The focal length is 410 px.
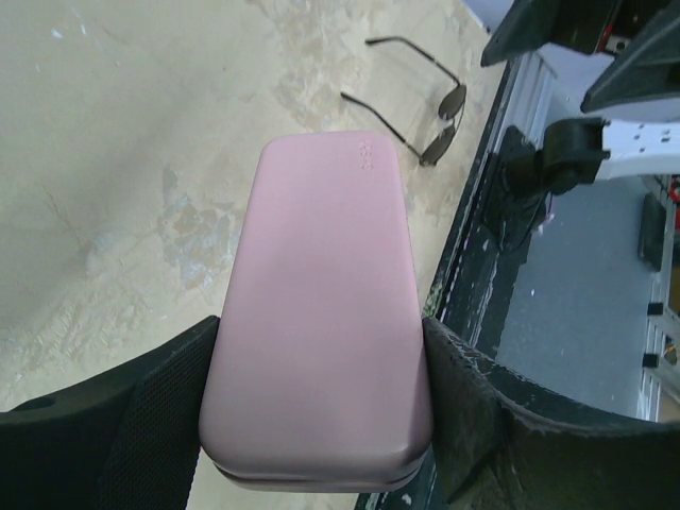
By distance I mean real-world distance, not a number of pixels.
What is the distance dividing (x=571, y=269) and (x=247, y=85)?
1.971 ft

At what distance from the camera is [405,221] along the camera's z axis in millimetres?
162

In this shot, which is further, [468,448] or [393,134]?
[393,134]

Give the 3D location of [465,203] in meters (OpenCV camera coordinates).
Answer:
(0.176, -0.081, 0.603)

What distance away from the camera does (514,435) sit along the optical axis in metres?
0.07

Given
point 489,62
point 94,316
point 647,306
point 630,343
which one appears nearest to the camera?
point 489,62

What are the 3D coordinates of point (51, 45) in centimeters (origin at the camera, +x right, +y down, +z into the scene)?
(-25.3, -18.4, 35.1)

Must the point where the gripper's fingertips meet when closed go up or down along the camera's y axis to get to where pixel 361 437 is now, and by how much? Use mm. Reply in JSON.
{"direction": "down", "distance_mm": 23}

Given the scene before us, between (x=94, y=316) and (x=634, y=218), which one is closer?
(x=94, y=316)

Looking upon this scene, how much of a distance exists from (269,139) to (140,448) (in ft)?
1.32

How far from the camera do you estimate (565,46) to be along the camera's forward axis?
0.32 meters

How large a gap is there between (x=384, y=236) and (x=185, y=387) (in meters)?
0.09

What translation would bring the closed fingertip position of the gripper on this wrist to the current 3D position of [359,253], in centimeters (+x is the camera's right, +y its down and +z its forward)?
(1.3, -2.7, 0.2)

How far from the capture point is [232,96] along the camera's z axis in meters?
0.43

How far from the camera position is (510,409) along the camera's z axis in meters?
0.07

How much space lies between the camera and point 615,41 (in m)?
0.30

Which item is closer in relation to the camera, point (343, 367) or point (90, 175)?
point (343, 367)

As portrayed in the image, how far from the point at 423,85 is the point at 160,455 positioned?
0.60 metres

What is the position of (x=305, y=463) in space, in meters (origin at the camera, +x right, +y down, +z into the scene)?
(-0.010, 0.054, 0.108)

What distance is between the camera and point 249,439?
110 millimetres

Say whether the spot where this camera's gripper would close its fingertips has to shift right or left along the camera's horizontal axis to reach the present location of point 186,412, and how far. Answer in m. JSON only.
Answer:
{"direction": "left", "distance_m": 0.035}

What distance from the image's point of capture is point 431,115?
0.59 meters

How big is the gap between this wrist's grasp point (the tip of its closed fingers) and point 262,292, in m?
0.03

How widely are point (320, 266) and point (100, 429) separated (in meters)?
0.09

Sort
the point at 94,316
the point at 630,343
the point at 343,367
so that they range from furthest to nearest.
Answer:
the point at 630,343 → the point at 94,316 → the point at 343,367

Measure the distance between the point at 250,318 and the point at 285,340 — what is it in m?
0.01

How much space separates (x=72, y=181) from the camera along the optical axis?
1.131 feet
